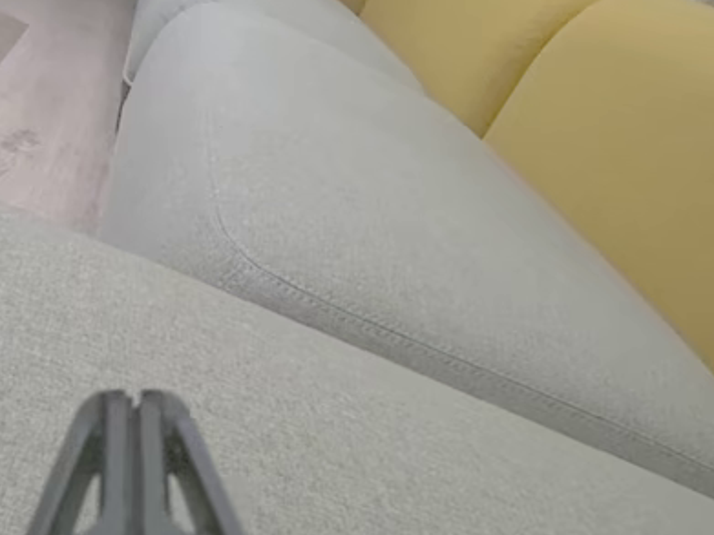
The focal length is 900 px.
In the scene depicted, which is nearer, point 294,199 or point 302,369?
point 302,369

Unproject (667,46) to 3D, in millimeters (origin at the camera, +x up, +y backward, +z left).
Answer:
(298, -1385, -409)

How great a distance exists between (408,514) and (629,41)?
1286 millimetres

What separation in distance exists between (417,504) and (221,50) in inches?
37.28

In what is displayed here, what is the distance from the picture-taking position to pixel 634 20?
1.514 meters

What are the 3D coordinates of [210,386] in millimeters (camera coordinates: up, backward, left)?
(-43, -324, 53)

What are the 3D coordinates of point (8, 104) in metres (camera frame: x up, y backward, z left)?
(0.311, -1.604, 0.643)

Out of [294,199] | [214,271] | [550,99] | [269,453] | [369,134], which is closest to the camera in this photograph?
[269,453]

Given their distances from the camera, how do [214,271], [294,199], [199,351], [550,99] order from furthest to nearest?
1. [550,99]
2. [294,199]
3. [214,271]
4. [199,351]

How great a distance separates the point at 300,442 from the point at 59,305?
10.3 centimetres

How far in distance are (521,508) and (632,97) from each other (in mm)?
1108

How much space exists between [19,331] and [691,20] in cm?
131.2

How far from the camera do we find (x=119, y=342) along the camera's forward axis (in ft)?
1.053

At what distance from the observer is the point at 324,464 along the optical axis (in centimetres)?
31.6

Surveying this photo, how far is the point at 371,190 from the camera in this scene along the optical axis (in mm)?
795

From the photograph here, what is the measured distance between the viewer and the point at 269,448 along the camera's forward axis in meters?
0.307

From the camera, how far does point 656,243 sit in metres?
1.180

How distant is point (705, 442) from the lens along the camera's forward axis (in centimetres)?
74.5

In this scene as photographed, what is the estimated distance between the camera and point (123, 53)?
240.4 centimetres

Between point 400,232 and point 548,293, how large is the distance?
142 millimetres

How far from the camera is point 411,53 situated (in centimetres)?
221.5

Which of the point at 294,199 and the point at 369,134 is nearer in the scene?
the point at 294,199
